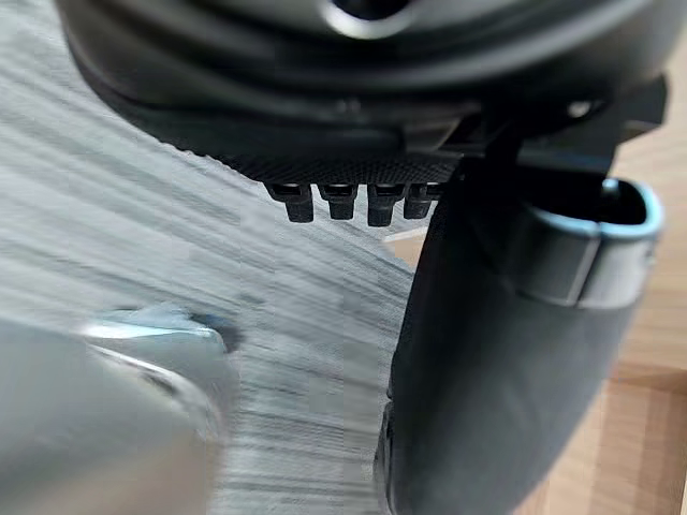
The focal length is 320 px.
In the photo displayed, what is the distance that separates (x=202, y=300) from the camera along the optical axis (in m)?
0.55

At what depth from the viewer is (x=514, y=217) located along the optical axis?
45mm

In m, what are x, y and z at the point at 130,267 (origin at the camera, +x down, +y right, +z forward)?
(-0.008, -0.351, 0.496)

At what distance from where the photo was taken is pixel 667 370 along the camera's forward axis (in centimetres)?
56.0

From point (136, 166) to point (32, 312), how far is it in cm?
25.1

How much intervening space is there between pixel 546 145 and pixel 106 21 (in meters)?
0.06

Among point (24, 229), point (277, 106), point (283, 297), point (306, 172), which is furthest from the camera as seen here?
point (283, 297)

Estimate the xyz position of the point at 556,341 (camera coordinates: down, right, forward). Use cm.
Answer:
(1.0, 3.0, 4.8)

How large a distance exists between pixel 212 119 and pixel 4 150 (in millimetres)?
607

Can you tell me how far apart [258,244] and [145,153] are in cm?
22.0

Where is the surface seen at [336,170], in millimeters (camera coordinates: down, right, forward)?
(-22, -5, 69)

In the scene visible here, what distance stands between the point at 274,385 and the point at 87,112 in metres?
0.53

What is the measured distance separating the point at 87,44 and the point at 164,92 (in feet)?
0.04

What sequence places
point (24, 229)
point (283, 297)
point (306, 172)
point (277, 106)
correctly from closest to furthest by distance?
point (277, 106) → point (306, 172) → point (24, 229) → point (283, 297)

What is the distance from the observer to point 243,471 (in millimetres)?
581

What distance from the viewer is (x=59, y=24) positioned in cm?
45.0

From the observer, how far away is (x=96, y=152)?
0.48 metres

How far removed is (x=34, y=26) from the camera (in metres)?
0.43

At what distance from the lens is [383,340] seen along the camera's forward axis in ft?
2.47

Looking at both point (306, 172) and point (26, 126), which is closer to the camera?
point (306, 172)

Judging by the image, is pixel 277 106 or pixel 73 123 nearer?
pixel 277 106

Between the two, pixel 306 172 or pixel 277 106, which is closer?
pixel 277 106

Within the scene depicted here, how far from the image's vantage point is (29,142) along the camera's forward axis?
43.8 centimetres
